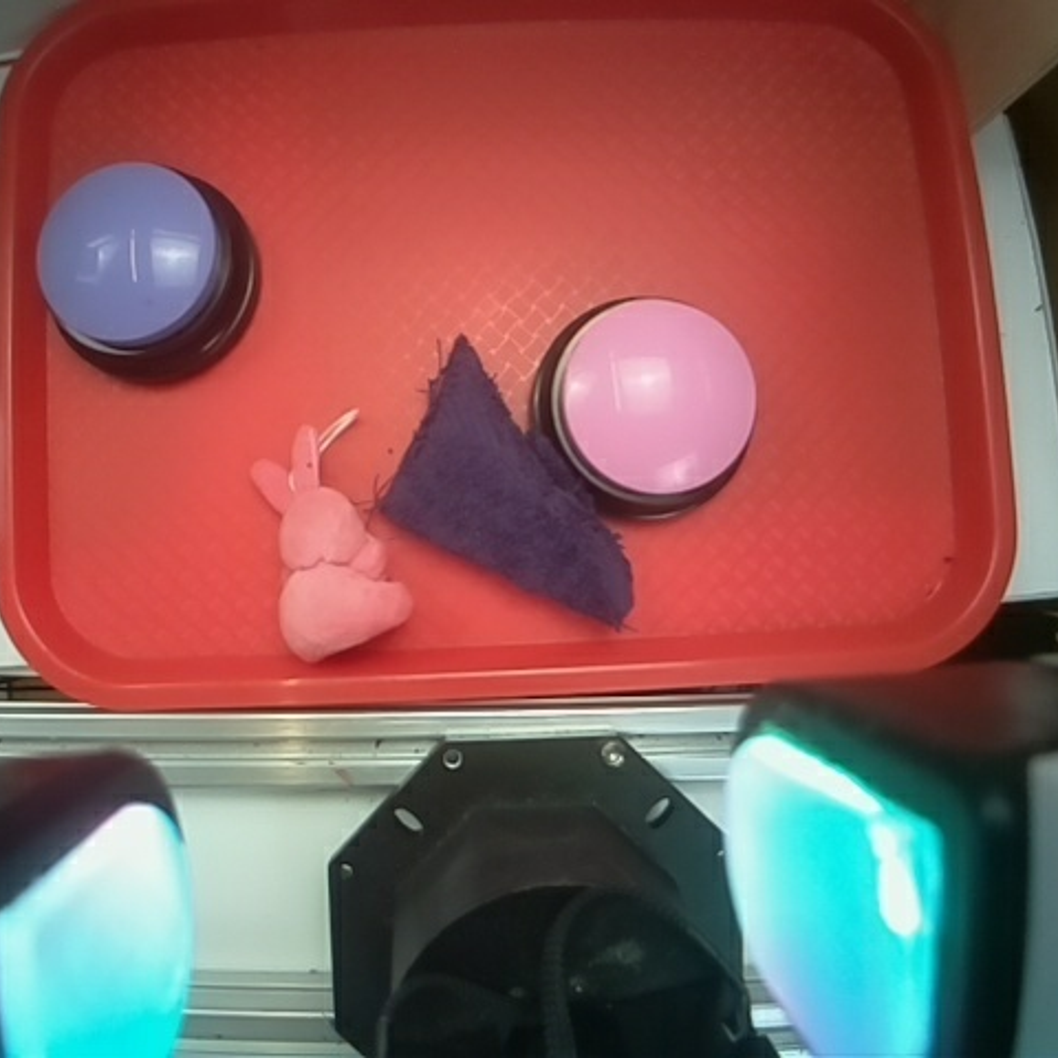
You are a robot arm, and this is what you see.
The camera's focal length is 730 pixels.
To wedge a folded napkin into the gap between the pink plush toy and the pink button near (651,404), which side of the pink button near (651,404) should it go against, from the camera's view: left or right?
Left.
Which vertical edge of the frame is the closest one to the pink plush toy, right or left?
Left.
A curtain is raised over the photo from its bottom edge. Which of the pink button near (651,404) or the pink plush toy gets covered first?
The pink plush toy.
